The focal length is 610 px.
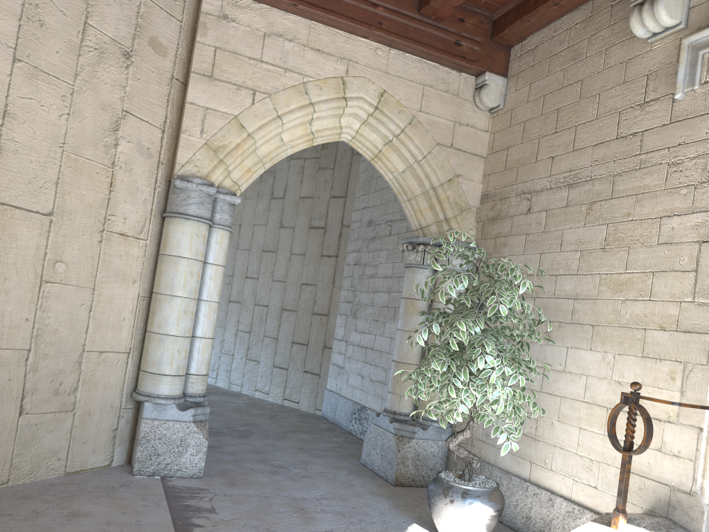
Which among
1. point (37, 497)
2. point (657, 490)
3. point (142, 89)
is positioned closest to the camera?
point (657, 490)

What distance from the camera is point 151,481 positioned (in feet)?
11.4

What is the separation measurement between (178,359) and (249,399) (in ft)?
11.8

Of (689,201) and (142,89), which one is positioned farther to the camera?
(142,89)

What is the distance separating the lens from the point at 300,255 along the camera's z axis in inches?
284

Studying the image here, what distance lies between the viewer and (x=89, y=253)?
3327 millimetres

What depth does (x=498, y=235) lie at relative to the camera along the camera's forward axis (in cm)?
418

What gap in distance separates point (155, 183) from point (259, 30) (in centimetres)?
116

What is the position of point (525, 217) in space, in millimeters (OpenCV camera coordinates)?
(1099, -496, 3932)

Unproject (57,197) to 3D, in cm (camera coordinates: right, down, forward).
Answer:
(-151, -49, 311)

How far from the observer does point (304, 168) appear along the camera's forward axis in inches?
290

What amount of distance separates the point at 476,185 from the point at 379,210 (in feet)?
5.87

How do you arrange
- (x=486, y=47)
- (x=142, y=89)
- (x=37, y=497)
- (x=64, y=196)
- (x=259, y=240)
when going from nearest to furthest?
(x=37, y=497)
(x=64, y=196)
(x=142, y=89)
(x=486, y=47)
(x=259, y=240)

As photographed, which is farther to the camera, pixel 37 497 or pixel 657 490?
pixel 37 497

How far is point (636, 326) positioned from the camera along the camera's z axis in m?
2.99

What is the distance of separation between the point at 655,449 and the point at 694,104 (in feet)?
5.30

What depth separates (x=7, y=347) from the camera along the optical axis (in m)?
2.97

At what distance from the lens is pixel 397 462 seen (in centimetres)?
416

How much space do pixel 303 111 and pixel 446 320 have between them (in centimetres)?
174

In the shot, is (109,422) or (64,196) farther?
(109,422)

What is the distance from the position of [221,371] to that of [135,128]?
4.75 metres

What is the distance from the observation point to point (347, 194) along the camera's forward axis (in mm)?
6885

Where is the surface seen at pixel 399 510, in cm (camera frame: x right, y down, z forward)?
(26, 127, 361)
